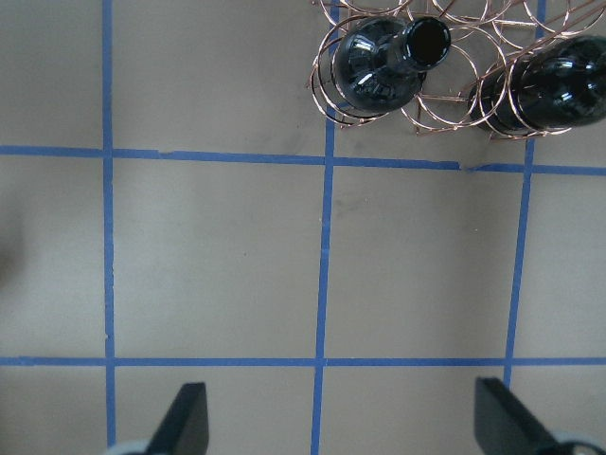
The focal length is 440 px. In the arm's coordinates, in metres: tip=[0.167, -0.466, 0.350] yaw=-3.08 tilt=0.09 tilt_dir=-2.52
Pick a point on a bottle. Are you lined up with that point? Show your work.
Bottle: at (383, 56)
Spot straight below the gripper: (292, 258)
Offset right in the picture ≈ 0.056 m
Offset up in the picture ≈ 0.165 m
Picture right, in the arm's axes = (cos(yaw), sin(yaw)) = (cos(-3.08), sin(-3.08)) = (-0.998, -0.062)
Picture up, in the arm's axes = (-sin(yaw), cos(yaw)) = (0.062, -0.998)
Move = offset right * picture right + offset up * picture up = 0.056 * (-0.998, -0.062) + 0.165 * (0.062, -0.998) = (-0.046, -0.168) m
New position = tip + move = (0.167, -0.466) + (-0.046, -0.168) = (0.121, -0.634) m
Length of the move = sqrt((-0.046)^2 + (-0.168)^2) = 0.174 m
Lined up (within 0.02 m)? 0.174 >= 0.02, so no
